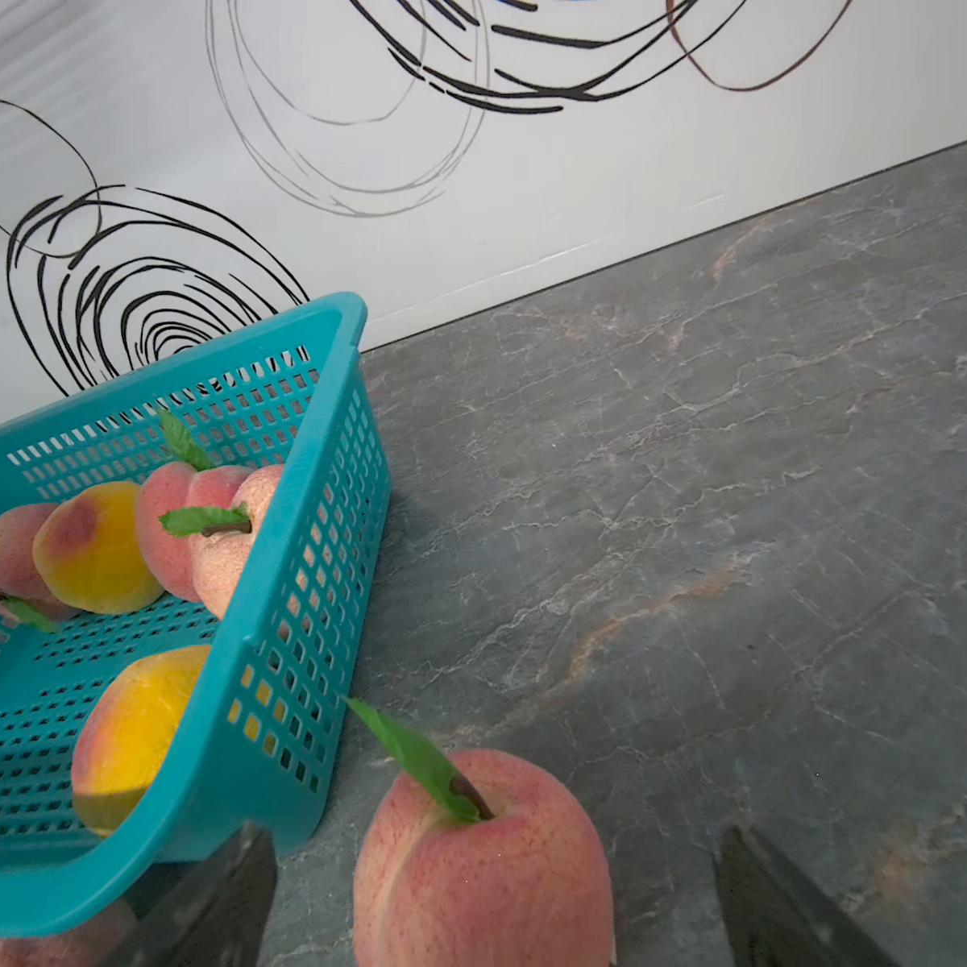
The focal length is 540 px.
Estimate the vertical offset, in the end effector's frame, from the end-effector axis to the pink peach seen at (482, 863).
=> down: 50 mm
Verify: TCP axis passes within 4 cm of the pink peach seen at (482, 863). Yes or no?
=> no
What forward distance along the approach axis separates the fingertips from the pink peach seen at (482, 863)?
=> 17 mm
